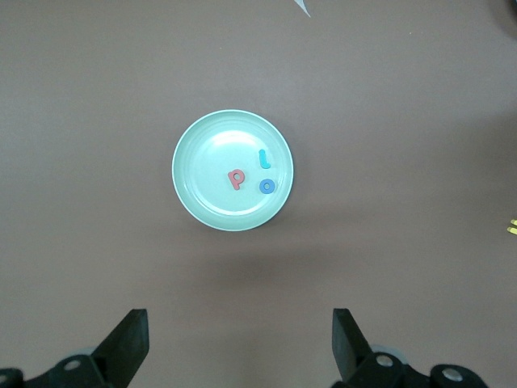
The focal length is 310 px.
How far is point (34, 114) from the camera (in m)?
0.525
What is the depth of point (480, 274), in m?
0.549
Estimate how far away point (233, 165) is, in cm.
52.6
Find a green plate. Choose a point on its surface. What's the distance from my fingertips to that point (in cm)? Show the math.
Where the fingertips would meet: pixel (241, 315), depth ≈ 16.4 cm
Green plate: pixel (232, 161), depth ≈ 52.5 cm
Ahead = object depth - fingertip depth = 52.5 - 16.4 = 36.1 cm
Right of the fingertips ≈ -3.8 cm
Down from the fingertips ≈ -12.3 cm
Total distance = sqrt(ahead^2 + right^2 + down^2) = sqrt(36.1^2 + (-3.8)^2 + (-12.3)^2) = 38.3 cm
